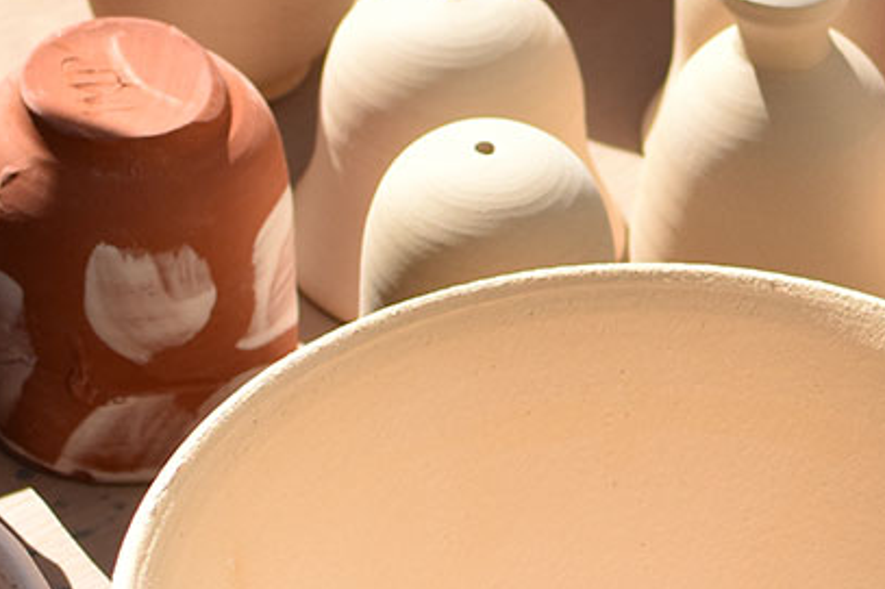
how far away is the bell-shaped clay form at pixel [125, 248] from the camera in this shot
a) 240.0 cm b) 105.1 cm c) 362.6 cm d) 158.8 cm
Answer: b
